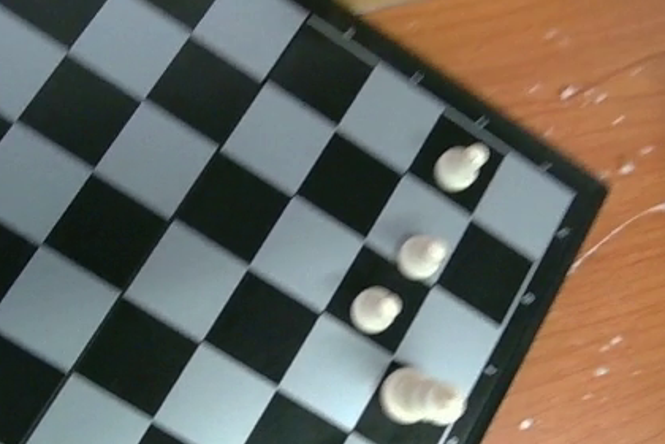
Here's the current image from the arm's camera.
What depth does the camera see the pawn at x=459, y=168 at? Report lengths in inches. 9in
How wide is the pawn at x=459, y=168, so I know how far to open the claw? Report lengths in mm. 15mm
